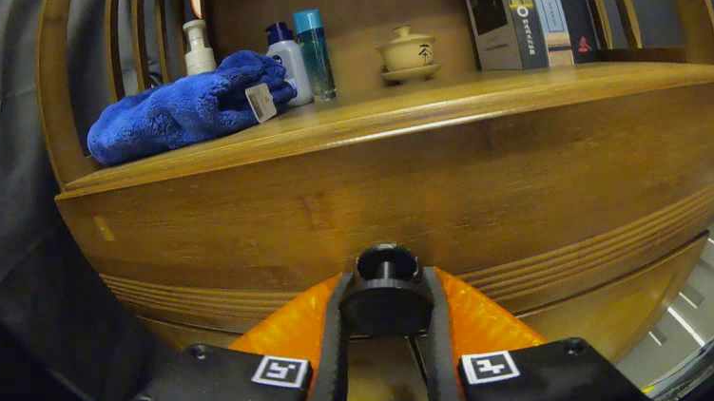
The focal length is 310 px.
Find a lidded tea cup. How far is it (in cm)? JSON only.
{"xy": [409, 53], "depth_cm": 40.7}
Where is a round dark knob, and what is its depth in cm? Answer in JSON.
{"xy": [386, 295], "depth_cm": 10.7}
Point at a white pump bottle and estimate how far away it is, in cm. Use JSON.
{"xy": [198, 48], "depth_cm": 38.3}
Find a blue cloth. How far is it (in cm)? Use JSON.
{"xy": [186, 108], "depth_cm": 18.4}
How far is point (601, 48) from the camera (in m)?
0.284
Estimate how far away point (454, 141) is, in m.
0.135
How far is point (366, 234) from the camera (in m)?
0.148
